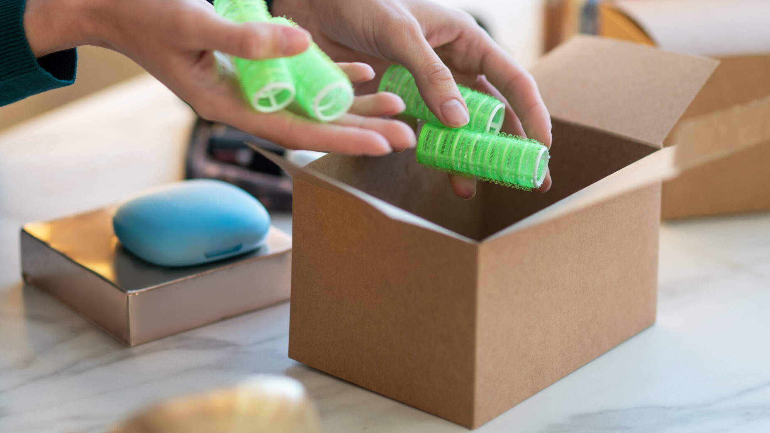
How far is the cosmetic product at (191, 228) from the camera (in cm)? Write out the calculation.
Edge pixels: (117, 237), (265, 208)
Real size ~ 8.0 cm
Size in the image = sqrt((265 - 117)**2 + (237 - 208)**2) = 151 px
Focal length ~ 2500 px
Distance = focal length * real size / size in the image = 2500 * 8.0 / 151 = 132.5 cm
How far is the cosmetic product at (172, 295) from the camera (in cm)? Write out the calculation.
Edge pixels: (21, 259), (289, 297)
Real size ~ 14.7 cm
Size in the image = sqrt((289 - 21)**2 + (297 - 259)**2) = 271 px
Distance = focal length * real size / size in the image = 2500 * 14.7 / 271 = 135.6 cm
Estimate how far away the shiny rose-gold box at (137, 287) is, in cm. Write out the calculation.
Edge pixels: (20, 253), (290, 292)
Real size ~ 14.8 cm
Size in the image = sqrt((290 - 20)**2 + (292 - 253)**2) = 273 px
Distance = focal length * real size / size in the image = 2500 * 14.8 / 273 = 135.5 cm
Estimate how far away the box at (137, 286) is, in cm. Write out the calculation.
Edge pixels: (22, 275), (290, 275)
Real size ~ 14.5 cm
Size in the image = 290 - 22 = 268 px
Distance = focal length * real size / size in the image = 2500 * 14.5 / 268 = 135.3 cm
